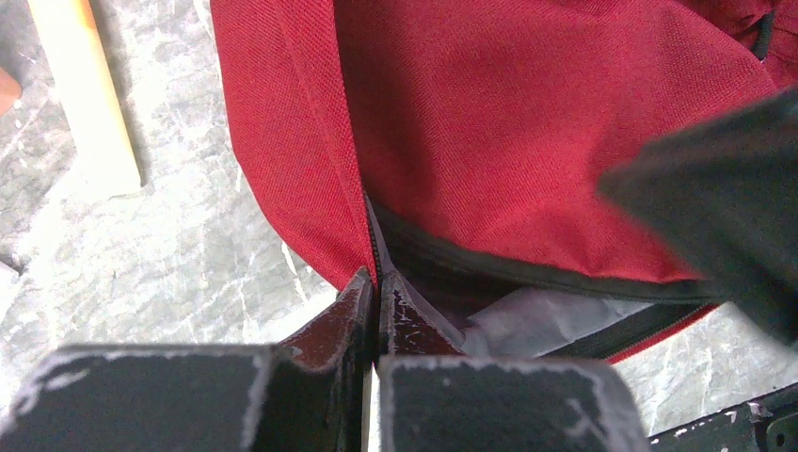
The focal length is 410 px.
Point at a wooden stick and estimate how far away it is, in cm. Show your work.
Location: (85, 94)
Opposite edges: (62, 103), (114, 85)
Size in pixels = sqrt((114 - 62)^2 + (103 - 85)^2) = 55 px
Physical size ≈ 2.5 cm
Distance = focal length * physical size / size in pixels = 410 * 2.5 / 55 = 18.6 cm
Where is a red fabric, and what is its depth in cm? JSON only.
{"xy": [526, 141], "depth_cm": 18.2}
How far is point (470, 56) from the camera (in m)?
0.172
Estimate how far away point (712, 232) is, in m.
0.123
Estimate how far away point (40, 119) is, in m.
0.204
